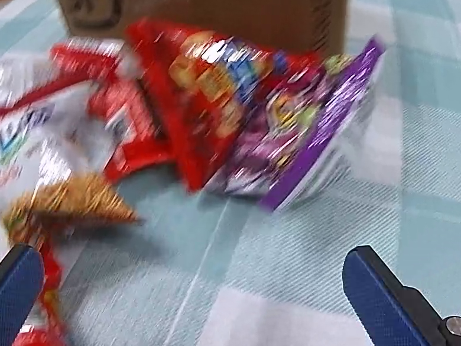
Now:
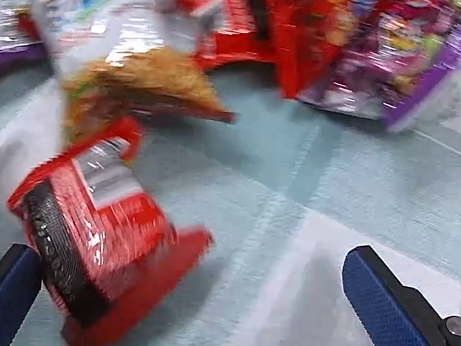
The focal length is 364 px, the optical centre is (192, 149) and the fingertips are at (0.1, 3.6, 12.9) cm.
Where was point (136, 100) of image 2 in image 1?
[59, 222]
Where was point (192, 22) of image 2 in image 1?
[105, 133]
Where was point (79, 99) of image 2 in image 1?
[14, 231]
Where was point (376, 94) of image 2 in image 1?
[269, 174]
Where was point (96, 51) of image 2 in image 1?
[19, 188]
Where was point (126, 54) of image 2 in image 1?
[43, 188]
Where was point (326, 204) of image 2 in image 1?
[239, 278]
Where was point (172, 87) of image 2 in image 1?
[85, 208]
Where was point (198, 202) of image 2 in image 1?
[126, 296]
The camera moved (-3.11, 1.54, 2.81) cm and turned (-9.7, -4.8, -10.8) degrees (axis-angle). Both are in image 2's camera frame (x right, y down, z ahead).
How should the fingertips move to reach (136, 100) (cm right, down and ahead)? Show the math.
Match in image 1: (59, 222)
Lens distortion: too large to triangulate
Depth by eye: about 13.8 cm
Right of the camera = (x - centre x) * depth / focal length = (136 - 192) * 13.8 / 364 = -2.1 cm
Down from the camera = (y - centre y) * depth / focal length = (100 - 149) * 13.8 / 364 = -1.9 cm
From the fingertips = (right, down, depth) - fingertips = (-2.1, -1.9, 13.8) - (0.1, 3.6, 12.9) = (-2.2, -5.5, 0.9) cm
Would the fingertips close on that exact spot? no
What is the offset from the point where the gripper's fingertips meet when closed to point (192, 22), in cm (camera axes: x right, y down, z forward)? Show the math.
Match in image 1: (105, 133)
Lens distortion: small
With the camera's turn undone = (105, 133) rotated by (9.7, 4.8, 10.8) degrees = (145, 58)
Parallax in x = 145 - 192 = -47 px
Pixels from centre = 145 - 192 = -47 px
Depth = (focal length * move right - pixels from centre * move ahead) / parallax = (364 * (-3.11) - (-47) * 2.81) / (-47) = (-1132.04 - (-132.07)) / (-47) = -999.97 / (-47) = 21.3 cm
Right of the camera: about 0.0 cm
Down from the camera: about -7.7 cm
From the fingertips = (right, down, depth) - fingertips = (0.0, -7.7, 21.3) - (0.1, 3.6, 12.9) = (-0.1, -11.3, 8.4) cm
Would the fingertips close on that exact spot? no
